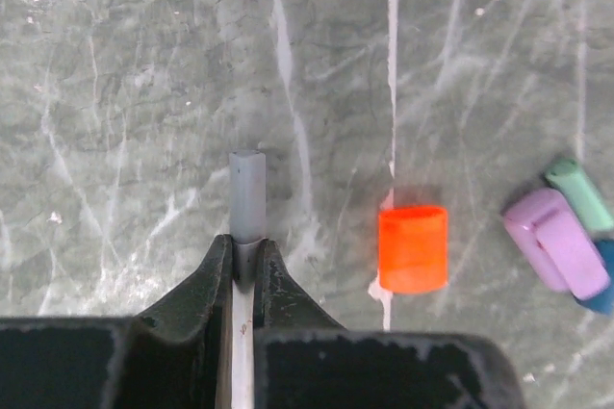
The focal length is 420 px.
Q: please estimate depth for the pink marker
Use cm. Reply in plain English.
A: Around 15.4 centimeters.
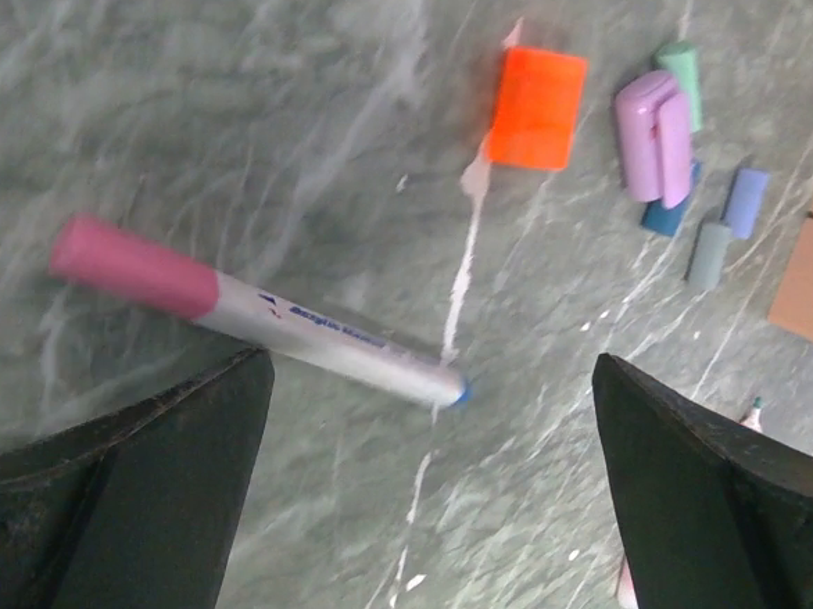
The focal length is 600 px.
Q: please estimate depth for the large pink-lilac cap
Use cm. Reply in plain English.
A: Around 11.8 centimeters.
